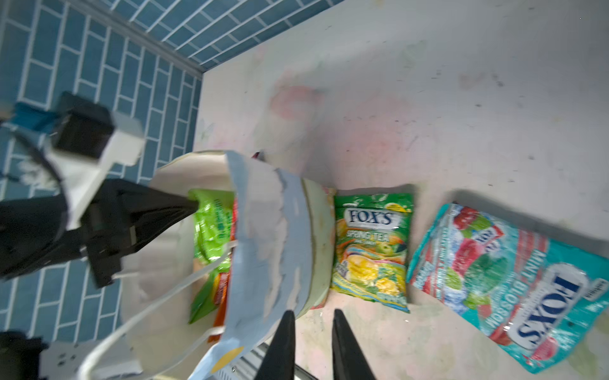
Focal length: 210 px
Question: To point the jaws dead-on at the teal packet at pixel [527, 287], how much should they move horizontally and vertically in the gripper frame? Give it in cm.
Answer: Right 23.7 centimetres / down 9.5 centimetres

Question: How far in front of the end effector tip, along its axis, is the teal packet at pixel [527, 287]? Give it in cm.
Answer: 10.2 centimetres

